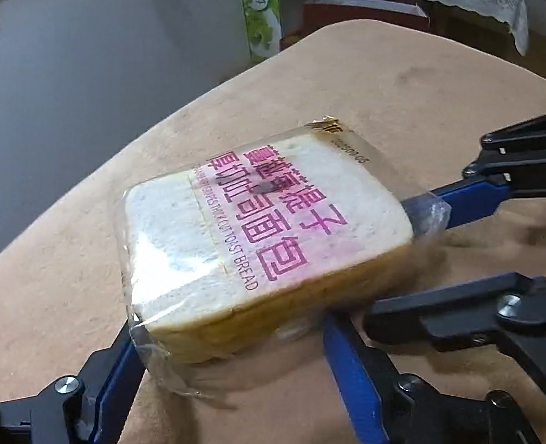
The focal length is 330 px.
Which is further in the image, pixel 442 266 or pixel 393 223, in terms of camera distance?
pixel 442 266

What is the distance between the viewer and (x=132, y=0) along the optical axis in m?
0.526

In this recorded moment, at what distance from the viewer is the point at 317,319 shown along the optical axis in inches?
4.31

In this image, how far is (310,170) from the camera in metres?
0.129

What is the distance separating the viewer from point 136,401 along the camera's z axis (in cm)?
10.4

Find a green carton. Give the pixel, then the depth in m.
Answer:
[260,9], 0.746 m

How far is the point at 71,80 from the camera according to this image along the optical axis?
50.0 cm

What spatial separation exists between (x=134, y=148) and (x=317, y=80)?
6.02 inches

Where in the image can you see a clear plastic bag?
[191, 360]

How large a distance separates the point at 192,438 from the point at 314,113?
0.204 m

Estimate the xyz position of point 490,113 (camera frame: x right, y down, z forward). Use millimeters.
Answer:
(177, -87, 217)

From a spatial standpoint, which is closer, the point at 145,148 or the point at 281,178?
the point at 281,178

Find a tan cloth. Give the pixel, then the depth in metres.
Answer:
(27,304), 0.131 metres

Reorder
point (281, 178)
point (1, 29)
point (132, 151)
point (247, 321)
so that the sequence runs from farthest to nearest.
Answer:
1. point (1, 29)
2. point (132, 151)
3. point (281, 178)
4. point (247, 321)

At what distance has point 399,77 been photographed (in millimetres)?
255

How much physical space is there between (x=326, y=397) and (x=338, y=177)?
8.1 centimetres

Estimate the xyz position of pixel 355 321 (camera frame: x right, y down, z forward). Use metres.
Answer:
(0.030, 0.036, 0.115)

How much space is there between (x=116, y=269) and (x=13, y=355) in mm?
70

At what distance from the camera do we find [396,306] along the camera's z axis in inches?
3.81

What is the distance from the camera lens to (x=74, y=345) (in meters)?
0.118
